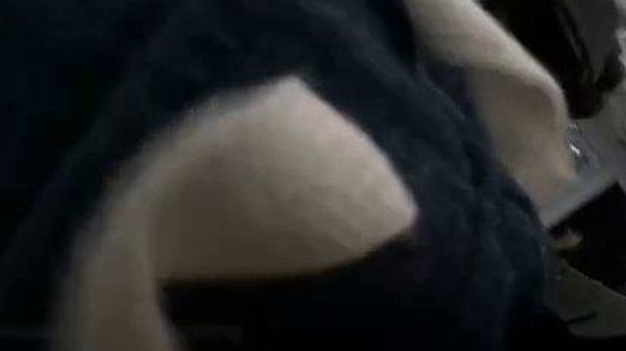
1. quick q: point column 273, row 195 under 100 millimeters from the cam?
yes
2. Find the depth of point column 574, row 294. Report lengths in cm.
around 6.4 centimeters
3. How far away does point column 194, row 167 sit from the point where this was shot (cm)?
around 4.8 centimeters
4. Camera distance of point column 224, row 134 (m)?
around 0.048 meters
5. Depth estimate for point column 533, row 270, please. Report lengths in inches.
around 2.5 inches
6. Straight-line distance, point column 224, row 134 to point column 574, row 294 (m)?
around 0.052 meters
